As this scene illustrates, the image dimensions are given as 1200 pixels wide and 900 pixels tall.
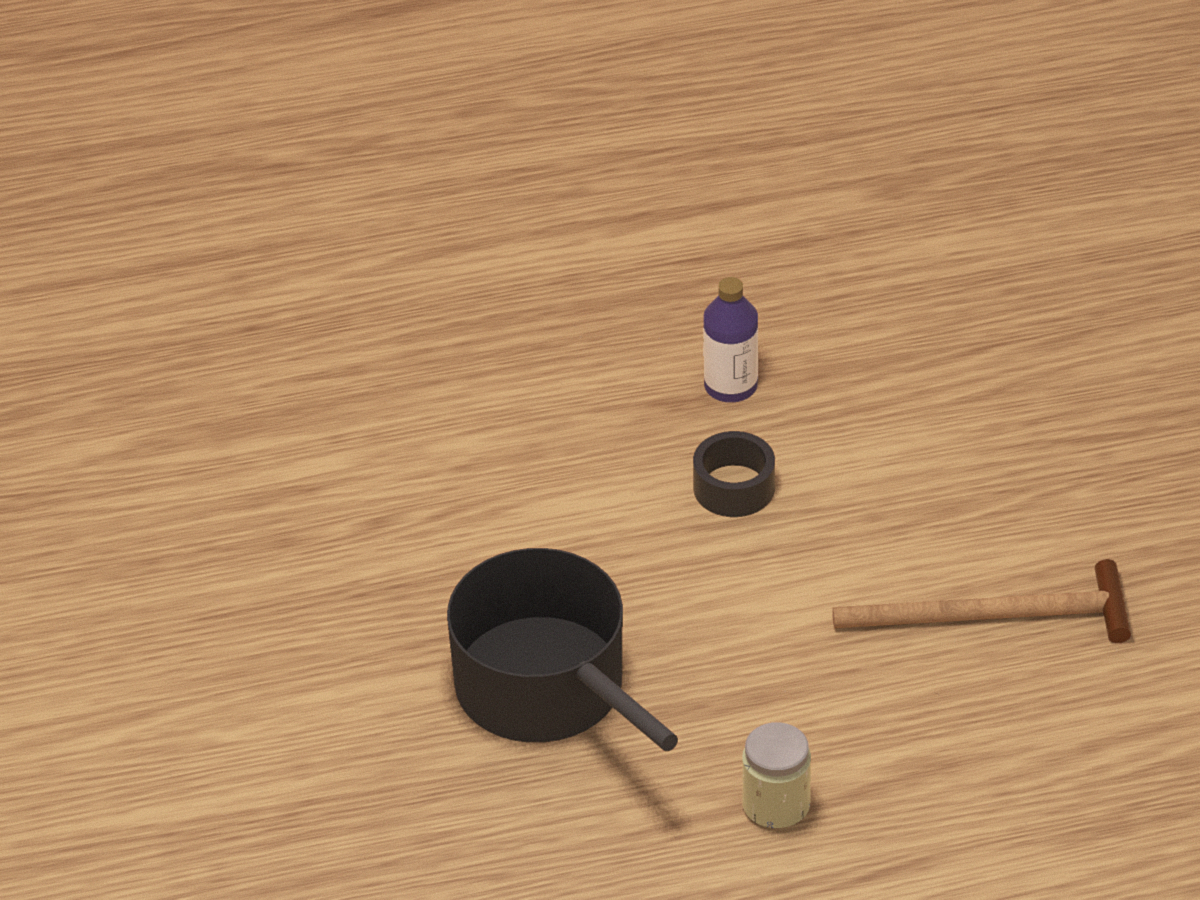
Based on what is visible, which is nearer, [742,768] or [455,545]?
[742,768]

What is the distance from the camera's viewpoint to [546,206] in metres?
5.456

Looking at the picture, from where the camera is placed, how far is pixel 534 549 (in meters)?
4.863

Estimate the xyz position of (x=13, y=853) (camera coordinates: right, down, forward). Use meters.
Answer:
(-0.653, 0.449, 4.709)

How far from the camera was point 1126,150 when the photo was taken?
5.508 meters

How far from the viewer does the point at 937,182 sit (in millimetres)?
5472

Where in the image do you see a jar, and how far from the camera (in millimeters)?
(776, 775), 4644 millimeters

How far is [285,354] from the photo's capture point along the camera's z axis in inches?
207.52

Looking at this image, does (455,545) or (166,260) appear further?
(166,260)

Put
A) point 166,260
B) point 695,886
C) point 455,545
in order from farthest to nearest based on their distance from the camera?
point 166,260 > point 455,545 > point 695,886

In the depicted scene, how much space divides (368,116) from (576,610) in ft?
3.159

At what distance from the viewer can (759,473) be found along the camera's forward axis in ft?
16.524

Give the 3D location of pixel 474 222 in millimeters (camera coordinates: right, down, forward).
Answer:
(-161, -292, 5438)

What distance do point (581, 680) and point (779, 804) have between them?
0.264 m

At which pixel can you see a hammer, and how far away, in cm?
(1003,607), 490.9 cm

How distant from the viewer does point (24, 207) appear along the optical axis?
5.478 m

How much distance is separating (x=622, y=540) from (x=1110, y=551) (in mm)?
577

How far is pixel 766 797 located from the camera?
15.317ft

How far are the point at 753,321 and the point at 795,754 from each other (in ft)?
2.232
